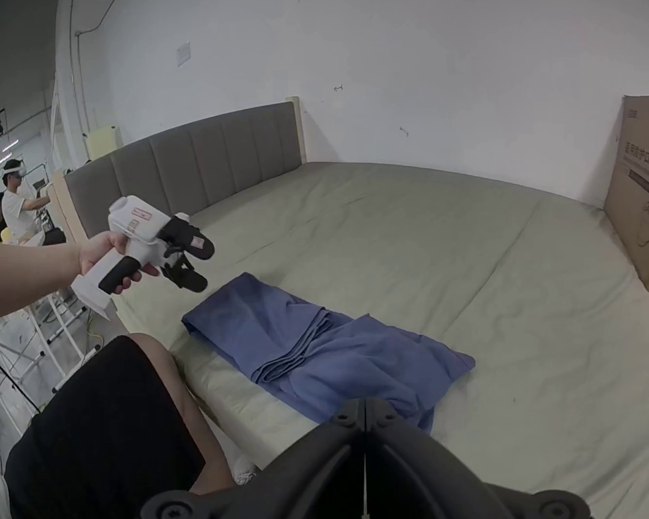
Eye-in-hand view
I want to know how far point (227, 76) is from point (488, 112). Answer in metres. 1.581 m
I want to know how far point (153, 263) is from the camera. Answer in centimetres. 42.0 cm
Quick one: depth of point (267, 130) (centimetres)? 124.3 cm
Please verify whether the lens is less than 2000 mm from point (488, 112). yes
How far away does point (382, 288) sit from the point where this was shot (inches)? 18.8 in
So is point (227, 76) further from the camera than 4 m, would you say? no
